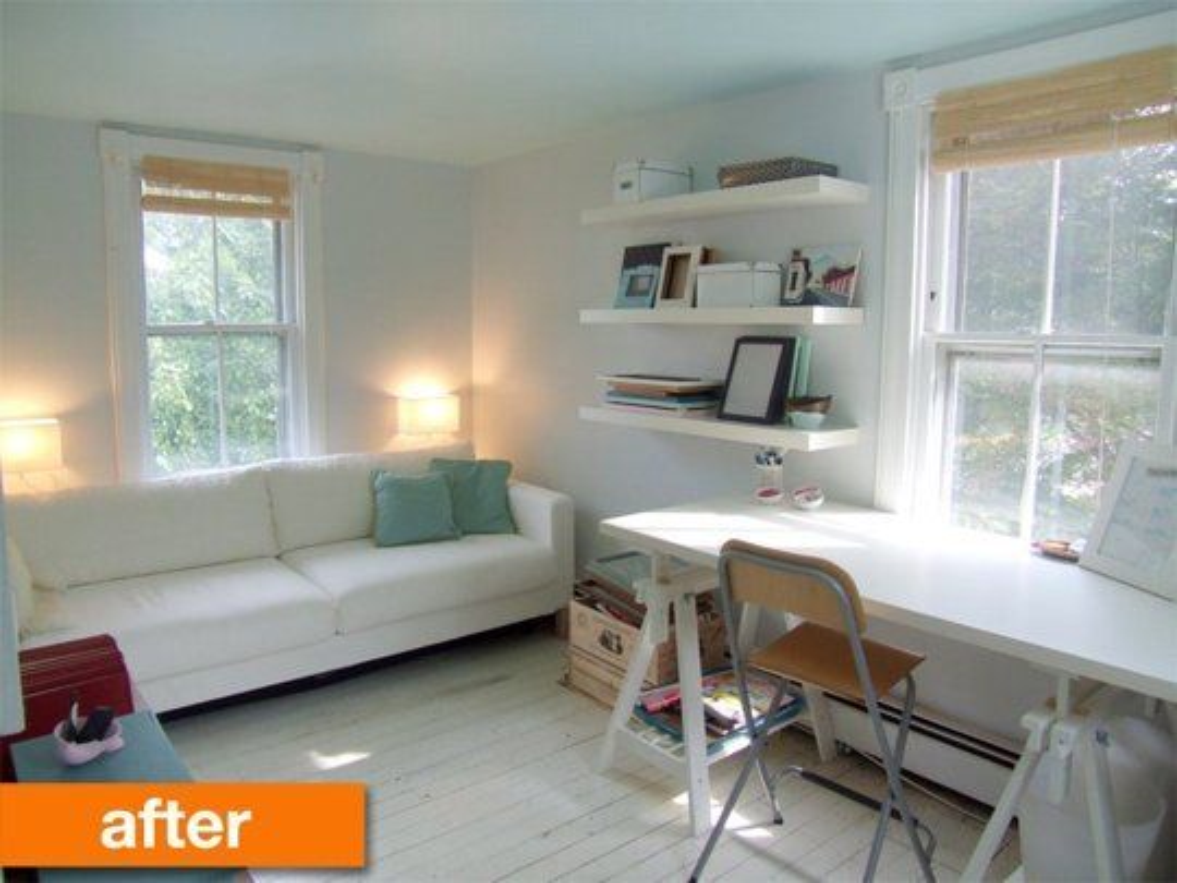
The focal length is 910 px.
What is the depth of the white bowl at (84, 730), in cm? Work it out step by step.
Edge pixels: (52, 734), (122, 734)
Physical size ≈ 12.6 cm
Apparent size = 122 − 52 = 70 px
Distance = focal length × physical size ÷ apparent size = 910 × 12.6 ÷ 70 = 163.8 cm
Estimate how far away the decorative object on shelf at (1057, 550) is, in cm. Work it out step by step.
Edge pixels: (1031, 546), (1081, 554)
Physical size ≈ 13.3 cm
Apparent size = √((1081 − 1031)² + (554 − 546)²) = 51 px
Distance = focal length × physical size ÷ apparent size = 910 × 13.3 ÷ 51 = 237.3 cm
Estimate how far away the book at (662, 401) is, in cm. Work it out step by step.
Edge pixels: (605, 400), (717, 404)
Physical size ≈ 39.0 cm
Apparent size = √((717 − 605)² + (404 − 400)²) = 112 px
Distance = focal length × physical size ÷ apparent size = 910 × 39.0 ÷ 112 = 316.9 cm
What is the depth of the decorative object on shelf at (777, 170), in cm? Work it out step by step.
Edge pixels: (716, 176), (836, 164)
Physical size ≈ 37.3 cm
Apparent size = √((836 − 716)² + (176 − 164)²) = 121 px
Distance = focal length × physical size ÷ apparent size = 910 × 37.3 ÷ 121 = 280.5 cm
